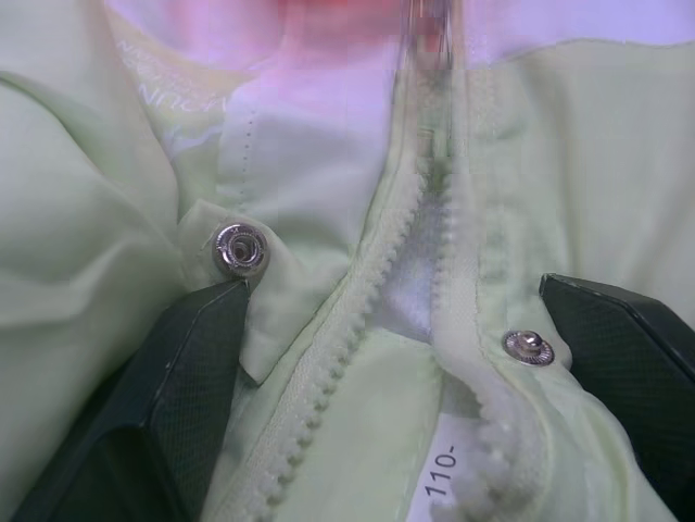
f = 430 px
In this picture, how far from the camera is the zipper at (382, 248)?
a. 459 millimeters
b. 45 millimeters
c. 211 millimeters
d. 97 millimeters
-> d. 97 millimeters
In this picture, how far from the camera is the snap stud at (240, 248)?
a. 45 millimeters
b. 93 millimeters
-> b. 93 millimeters
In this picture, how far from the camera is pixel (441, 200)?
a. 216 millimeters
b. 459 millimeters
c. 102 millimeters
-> c. 102 millimeters
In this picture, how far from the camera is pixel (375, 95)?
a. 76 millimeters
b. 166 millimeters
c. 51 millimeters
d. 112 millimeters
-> d. 112 millimeters
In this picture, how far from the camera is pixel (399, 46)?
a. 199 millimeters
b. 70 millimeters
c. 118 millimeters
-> c. 118 millimeters
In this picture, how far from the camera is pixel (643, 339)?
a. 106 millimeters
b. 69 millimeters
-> b. 69 millimeters
